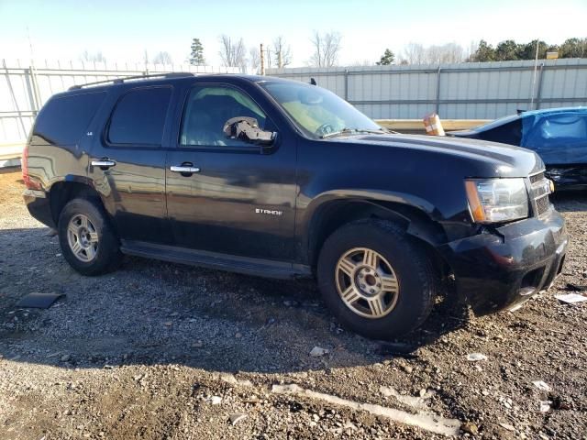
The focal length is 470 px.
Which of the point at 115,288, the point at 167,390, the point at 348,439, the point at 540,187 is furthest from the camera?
the point at 115,288

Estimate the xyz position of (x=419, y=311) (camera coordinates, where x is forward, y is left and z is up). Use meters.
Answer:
(3.21, -0.86, -0.63)

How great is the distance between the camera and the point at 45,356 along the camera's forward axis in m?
3.54

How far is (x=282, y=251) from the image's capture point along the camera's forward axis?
3.78 meters

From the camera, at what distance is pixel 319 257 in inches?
142

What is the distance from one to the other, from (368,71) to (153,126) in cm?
1765

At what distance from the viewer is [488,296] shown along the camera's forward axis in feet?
10.2

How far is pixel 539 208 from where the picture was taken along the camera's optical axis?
3445mm

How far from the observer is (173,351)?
3471mm

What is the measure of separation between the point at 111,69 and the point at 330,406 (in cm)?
1609

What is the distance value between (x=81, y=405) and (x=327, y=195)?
2118mm

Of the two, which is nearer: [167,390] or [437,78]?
[167,390]

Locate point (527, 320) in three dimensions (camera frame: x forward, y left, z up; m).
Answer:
(3.72, -1.87, -0.80)

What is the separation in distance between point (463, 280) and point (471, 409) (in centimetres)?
81

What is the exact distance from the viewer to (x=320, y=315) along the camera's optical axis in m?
3.92

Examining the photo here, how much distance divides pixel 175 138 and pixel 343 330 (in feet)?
7.34

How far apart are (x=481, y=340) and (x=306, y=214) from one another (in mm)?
1582

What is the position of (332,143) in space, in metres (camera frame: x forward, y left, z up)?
(3.50, -0.29, 0.57)

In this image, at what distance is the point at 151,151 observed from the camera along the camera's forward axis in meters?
4.33

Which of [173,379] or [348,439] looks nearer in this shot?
[348,439]

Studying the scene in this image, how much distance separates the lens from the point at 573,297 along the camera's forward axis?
411 centimetres

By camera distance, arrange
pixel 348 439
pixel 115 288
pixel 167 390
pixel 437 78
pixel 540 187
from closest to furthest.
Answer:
pixel 348 439, pixel 167 390, pixel 540 187, pixel 115 288, pixel 437 78

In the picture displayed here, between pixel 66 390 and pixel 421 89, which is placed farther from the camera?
pixel 421 89
